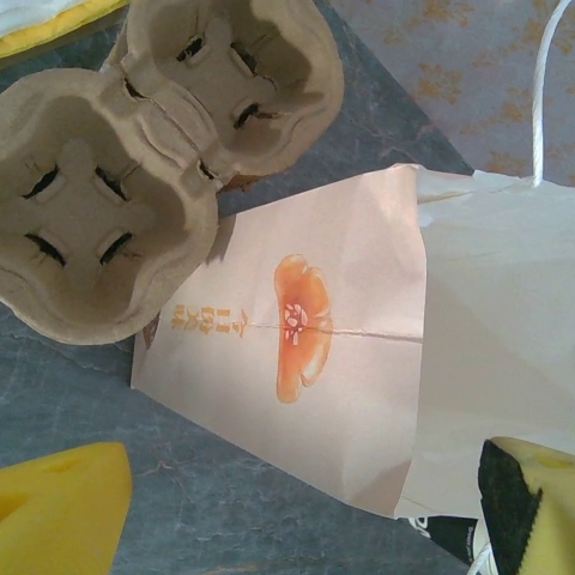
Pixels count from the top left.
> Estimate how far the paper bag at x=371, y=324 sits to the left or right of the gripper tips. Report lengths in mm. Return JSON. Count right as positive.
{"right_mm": 22}
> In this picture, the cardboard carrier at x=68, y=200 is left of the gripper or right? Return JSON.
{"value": "left"}
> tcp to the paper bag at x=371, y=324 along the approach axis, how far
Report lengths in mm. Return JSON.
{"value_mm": 64}
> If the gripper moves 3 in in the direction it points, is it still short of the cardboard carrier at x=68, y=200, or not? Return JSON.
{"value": true}
